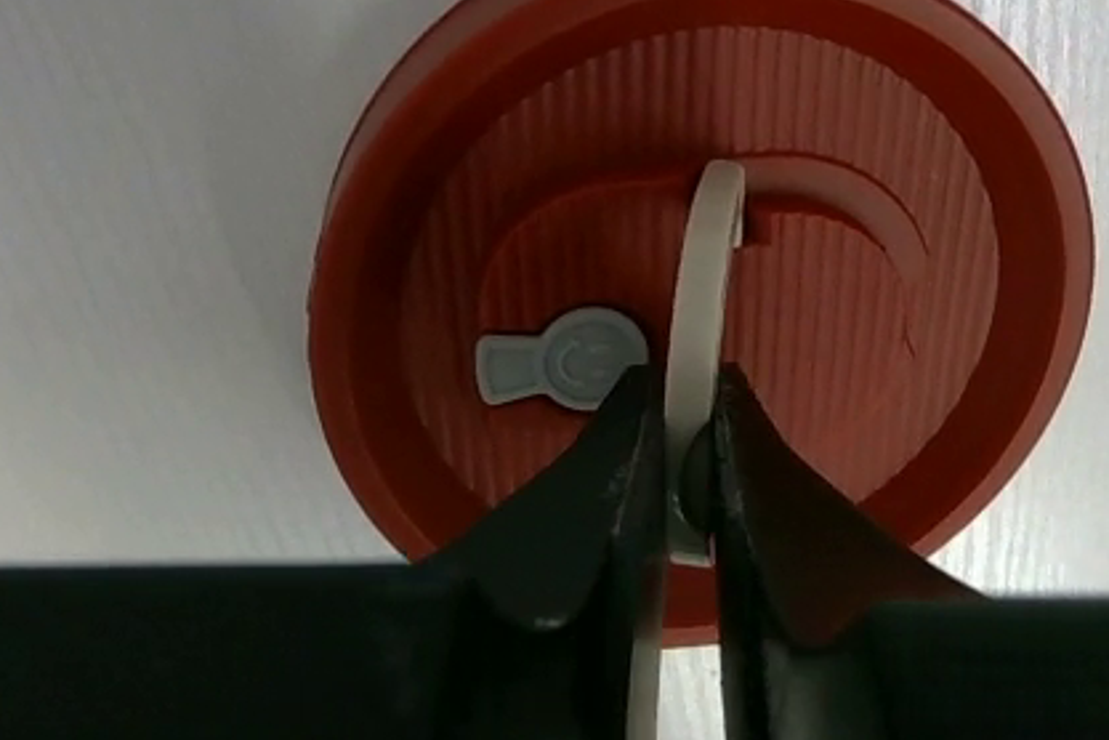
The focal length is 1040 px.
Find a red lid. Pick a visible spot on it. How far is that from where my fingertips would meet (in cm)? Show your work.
Where the fingertips would meet: pixel (682, 391), depth ≈ 14.9 cm
Red lid: pixel (522, 161), depth ≈ 13.8 cm
Ahead = object depth - fingertip depth = 13.8 - 14.9 = -1.1 cm
Right of the fingertips ≈ -2.1 cm
Down from the fingertips ≈ -3.2 cm
Straight-line distance = √(ahead² + right² + down²) = √((-1.1)² + (-2.1)² + (-3.2)²) = 4.0 cm
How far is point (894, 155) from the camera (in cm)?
14.3
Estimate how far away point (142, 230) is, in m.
0.14
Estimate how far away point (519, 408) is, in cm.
15.4
